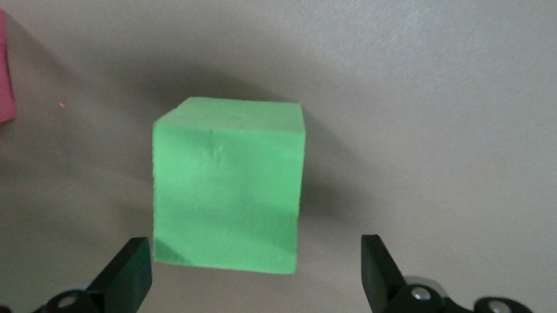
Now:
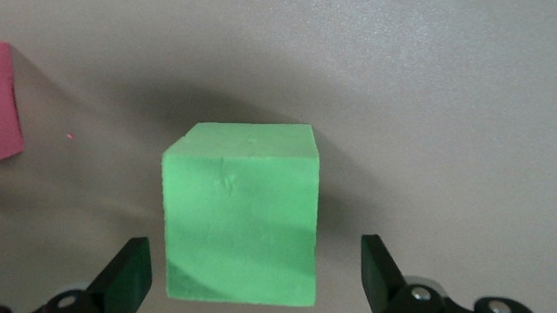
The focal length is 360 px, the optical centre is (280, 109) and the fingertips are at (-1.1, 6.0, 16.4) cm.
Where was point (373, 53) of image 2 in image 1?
[364, 36]
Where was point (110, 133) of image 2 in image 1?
[103, 104]
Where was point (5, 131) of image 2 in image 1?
out of view
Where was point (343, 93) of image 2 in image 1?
[333, 74]
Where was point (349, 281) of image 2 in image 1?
[331, 255]
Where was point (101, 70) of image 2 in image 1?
[95, 41]
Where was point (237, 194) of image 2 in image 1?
[225, 165]
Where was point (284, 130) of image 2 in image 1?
[274, 107]
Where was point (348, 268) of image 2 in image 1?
[330, 243]
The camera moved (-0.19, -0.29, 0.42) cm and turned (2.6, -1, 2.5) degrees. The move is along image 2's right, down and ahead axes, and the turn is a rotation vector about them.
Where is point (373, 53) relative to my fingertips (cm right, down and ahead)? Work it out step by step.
Same point in image 1: (364, 36)
Lens distortion: small
Corrected for the turn = (364, 36) rotated by (-2.6, 1, -2.5) degrees = (367, 49)
Parallax in x = 367 − 373 = -6 px, too small to triangulate
Depth by eye ≈ 17.5 cm
Right of the camera = (x − centre x) × depth ÷ focal length = (373 − 280) × 17.5 ÷ 360 = 4.5 cm
Down from the camera = (y − centre y) × depth ÷ focal length = (53 − 109) × 17.5 ÷ 360 = -2.7 cm
From the fingertips = (right, down, depth) − fingertips = (4.5, -2.7, 17.5) − (-1.1, 6.0, 16.4) = (5.6, -8.7, 1.1) cm
Between the fingers? no
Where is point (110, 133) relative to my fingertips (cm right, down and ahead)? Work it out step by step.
Same point in image 1: (103, 104)
Lens distortion: small
Corrected for the turn = (103, 104) rotated by (-2.6, 1, -2.5) degrees = (111, 128)
Parallax in y = 128 − 133 = -5 px, too small to triangulate
Depth by eye ≈ 19.0 cm
Right of the camera = (x − centre x) × depth ÷ focal length = (110 − 280) × 19.0 ÷ 360 = -9.0 cm
Down from the camera = (y − centre y) × depth ÷ focal length = (133 − 109) × 19.0 ÷ 360 = 1.3 cm
From the fingertips = (right, down, depth) − fingertips = (-9.0, 1.3, 19.0) − (-1.1, 6.0, 16.4) = (-7.9, -4.7, 2.6) cm
Between the fingers? no
